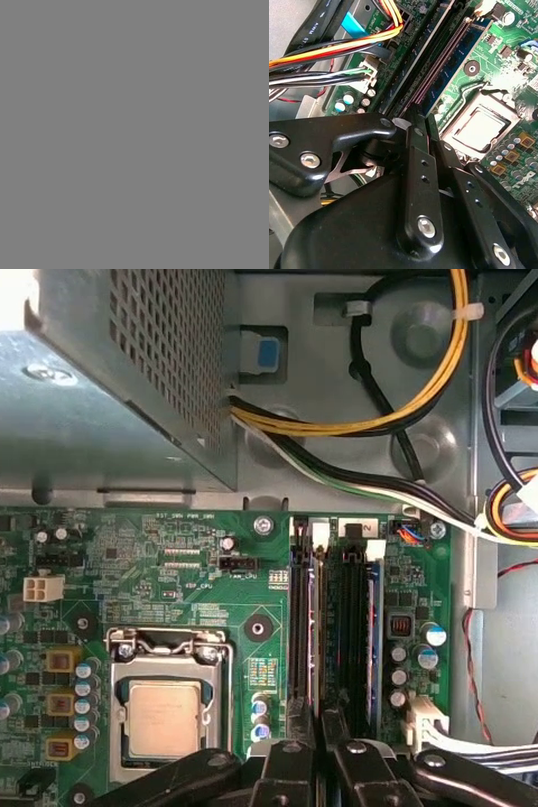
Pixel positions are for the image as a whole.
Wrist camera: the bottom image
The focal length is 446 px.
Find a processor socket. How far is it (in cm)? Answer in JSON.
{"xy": [159, 718], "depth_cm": 18.3}
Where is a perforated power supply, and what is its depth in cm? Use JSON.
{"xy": [99, 369], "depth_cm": 6.2}
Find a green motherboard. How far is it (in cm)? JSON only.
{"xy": [155, 573], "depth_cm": 18.9}
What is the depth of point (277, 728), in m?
0.184
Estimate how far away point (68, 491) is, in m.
0.196
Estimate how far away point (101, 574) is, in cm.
18.9
